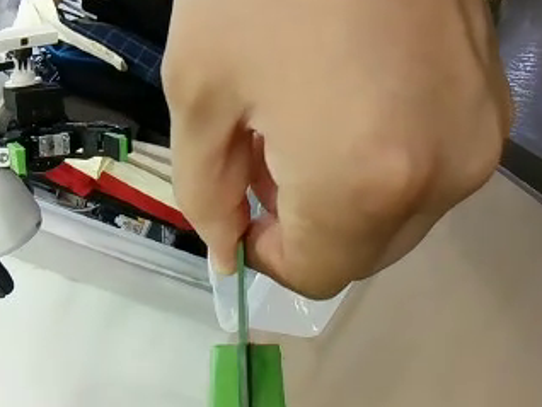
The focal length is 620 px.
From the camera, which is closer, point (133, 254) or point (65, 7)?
point (65, 7)

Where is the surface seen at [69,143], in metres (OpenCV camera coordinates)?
(-0.193, -0.058, 0.565)

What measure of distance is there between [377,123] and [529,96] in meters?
0.253

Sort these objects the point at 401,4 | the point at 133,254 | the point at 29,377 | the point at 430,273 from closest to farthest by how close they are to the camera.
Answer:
the point at 401,4 → the point at 430,273 → the point at 29,377 → the point at 133,254

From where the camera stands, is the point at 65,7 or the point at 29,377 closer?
the point at 65,7

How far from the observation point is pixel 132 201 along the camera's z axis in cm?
198.9

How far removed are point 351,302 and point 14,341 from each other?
4.899 ft

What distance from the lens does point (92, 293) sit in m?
1.792

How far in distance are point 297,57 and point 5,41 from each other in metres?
0.502

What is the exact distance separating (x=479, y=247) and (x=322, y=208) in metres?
0.329

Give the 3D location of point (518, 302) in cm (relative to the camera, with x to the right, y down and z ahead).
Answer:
(16.7, 6.6, 38.8)

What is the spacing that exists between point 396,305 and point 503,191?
142 millimetres

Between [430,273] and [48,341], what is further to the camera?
[48,341]

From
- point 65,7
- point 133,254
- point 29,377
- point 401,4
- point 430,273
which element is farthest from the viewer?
point 133,254

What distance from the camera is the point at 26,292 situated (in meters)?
1.739

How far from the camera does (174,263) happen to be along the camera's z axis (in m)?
2.198

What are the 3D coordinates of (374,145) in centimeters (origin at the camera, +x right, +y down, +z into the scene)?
(2.5, -1.4, 14.5)

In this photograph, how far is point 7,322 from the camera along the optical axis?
1743 mm

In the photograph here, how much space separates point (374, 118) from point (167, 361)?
1.866 metres

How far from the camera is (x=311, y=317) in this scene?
0.604m

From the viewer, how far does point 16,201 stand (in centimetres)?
70.8

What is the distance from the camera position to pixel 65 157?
0.571 meters

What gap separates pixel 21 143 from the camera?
528mm
